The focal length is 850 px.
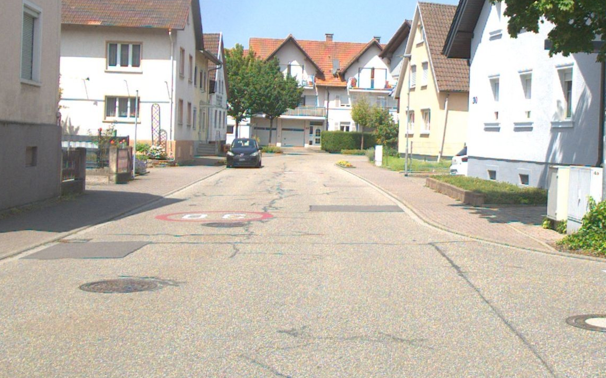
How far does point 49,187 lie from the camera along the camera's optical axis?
18.8m

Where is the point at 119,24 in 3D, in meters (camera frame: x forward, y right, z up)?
(40.28, -8.64, 7.40)

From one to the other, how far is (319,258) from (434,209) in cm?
820

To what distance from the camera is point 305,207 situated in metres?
19.7

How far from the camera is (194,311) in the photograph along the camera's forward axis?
783 centimetres

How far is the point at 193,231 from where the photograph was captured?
47.9 feet

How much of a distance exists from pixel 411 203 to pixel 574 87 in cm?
508

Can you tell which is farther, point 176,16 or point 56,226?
point 176,16

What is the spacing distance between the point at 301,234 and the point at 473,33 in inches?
619

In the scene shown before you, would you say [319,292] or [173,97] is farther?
[173,97]

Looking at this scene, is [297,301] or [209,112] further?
[209,112]

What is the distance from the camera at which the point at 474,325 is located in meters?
7.24

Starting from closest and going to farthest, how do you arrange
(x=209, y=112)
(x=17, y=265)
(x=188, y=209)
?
(x=17, y=265) < (x=188, y=209) < (x=209, y=112)

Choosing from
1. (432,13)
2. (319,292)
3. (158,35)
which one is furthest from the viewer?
(432,13)

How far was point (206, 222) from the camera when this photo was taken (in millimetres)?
16189

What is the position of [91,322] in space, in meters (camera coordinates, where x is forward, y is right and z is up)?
(7.29, -1.77, -1.06)

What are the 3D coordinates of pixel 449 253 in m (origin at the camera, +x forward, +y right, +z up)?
(11.76, 2.03, -0.85)

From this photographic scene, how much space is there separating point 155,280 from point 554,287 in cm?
435

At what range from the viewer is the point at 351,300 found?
824 cm

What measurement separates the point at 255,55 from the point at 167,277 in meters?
66.5

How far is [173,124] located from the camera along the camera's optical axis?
1618 inches

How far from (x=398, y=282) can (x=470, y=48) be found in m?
20.2

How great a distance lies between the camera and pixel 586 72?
20761 mm
